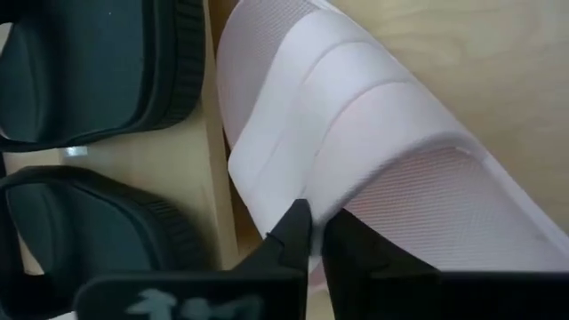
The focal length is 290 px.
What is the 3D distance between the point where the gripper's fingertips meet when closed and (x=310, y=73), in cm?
5.6

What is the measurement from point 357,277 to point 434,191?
0.077 metres

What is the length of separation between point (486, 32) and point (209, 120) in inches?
5.15

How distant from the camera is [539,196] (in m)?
0.113

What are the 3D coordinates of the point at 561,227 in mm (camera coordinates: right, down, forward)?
(107, 25, 110)

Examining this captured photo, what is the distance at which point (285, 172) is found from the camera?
0.126m

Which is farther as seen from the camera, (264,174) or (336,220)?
(264,174)

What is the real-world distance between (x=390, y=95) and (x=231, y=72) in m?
0.093

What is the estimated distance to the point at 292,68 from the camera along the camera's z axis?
0.127 m

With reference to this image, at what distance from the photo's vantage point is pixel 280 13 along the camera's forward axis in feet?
0.480

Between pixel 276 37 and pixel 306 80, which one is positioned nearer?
pixel 306 80

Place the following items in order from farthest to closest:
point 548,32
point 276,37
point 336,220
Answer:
point 276,37
point 548,32
point 336,220

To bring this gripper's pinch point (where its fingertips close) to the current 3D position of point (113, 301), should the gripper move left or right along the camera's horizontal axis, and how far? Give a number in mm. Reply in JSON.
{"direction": "left", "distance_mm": 32}

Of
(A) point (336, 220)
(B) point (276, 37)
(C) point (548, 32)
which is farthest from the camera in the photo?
(B) point (276, 37)

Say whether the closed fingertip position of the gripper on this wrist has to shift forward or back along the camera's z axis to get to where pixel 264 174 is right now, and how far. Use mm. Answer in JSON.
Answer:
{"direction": "forward", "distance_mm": 28}

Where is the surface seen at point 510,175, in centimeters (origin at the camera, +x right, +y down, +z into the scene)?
(9.3, 0.6, 11.6)

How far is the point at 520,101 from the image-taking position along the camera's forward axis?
4.41 inches

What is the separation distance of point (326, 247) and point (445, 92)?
3.53 inches

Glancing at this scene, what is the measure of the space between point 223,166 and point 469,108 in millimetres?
122

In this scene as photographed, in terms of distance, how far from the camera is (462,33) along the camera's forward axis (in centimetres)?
11.9

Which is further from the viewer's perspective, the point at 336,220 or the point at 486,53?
the point at 486,53

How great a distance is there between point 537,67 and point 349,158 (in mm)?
85

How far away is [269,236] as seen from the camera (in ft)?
0.238

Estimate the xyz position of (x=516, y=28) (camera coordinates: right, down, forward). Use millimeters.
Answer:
(90, -51, 110)

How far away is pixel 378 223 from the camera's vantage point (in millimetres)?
130

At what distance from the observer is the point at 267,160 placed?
0.451 feet

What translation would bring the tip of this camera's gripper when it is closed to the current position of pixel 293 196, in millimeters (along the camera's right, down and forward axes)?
(-7, -4, 11)
